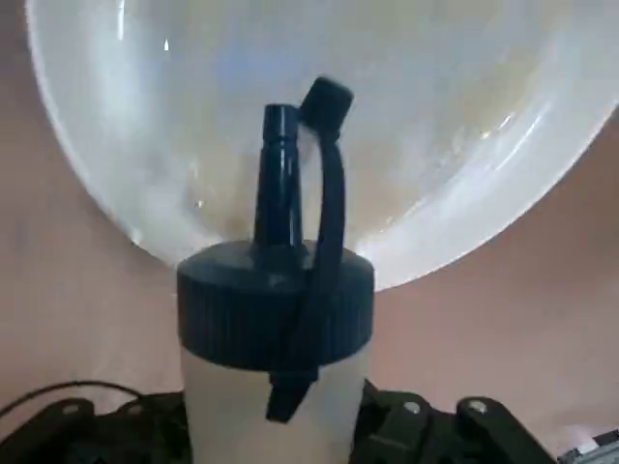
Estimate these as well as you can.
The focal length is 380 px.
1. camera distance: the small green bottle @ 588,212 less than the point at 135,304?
can't see any small green bottle
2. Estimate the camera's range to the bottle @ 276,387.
0.082 m
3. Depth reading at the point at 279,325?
0.079 m
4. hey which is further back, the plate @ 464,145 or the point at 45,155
the plate @ 464,145
